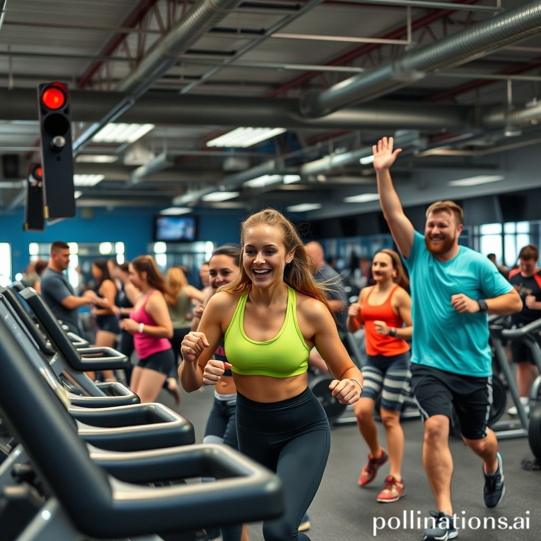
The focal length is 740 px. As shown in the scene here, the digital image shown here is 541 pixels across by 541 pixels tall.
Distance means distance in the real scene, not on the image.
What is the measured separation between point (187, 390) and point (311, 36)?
179 inches

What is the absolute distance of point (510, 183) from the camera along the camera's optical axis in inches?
544

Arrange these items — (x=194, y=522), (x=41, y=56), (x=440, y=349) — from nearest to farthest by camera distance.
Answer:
(x=194, y=522), (x=440, y=349), (x=41, y=56)

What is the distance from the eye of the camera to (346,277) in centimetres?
1386

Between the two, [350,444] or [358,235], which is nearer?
[350,444]

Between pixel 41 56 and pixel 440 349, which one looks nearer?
pixel 440 349

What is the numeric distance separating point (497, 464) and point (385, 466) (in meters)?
1.38

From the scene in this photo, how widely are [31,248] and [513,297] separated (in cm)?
1839

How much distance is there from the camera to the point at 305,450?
238cm

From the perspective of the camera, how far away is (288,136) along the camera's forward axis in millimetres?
11641

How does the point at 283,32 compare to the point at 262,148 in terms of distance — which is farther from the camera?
the point at 262,148

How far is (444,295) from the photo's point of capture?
3.67 meters

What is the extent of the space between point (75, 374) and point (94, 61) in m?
6.31

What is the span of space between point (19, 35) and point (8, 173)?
6234mm

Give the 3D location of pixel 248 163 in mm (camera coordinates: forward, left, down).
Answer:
(14375, 424, -2070)

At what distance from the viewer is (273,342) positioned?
2420mm

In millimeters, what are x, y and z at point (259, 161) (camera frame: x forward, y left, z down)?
(14984, 218, -2200)

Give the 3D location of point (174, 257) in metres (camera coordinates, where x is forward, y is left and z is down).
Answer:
(21.72, 2.80, -0.39)

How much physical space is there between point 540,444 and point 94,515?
430 cm

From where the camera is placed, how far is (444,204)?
3.74m

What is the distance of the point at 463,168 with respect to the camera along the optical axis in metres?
14.0

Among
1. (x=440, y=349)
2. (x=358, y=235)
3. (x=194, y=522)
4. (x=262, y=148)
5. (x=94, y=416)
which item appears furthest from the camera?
(x=358, y=235)

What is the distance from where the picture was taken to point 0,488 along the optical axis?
130cm
